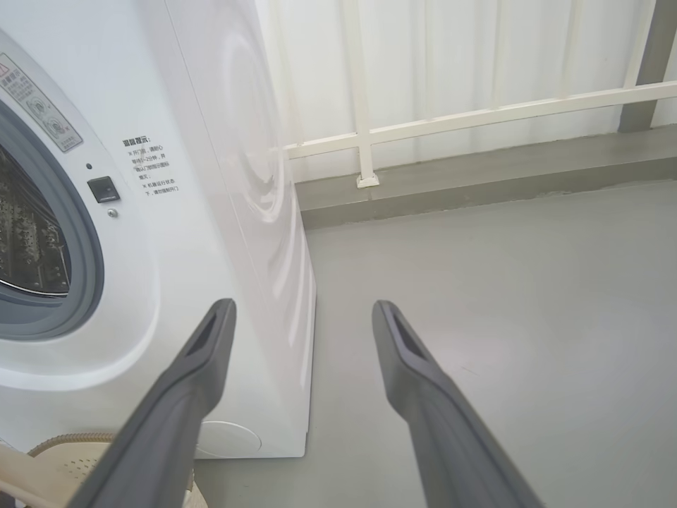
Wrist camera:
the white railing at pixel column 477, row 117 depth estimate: 119.8 cm.
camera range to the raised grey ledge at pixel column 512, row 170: 119.2 cm.
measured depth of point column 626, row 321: 69.6 cm.
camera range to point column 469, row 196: 116.3 cm.
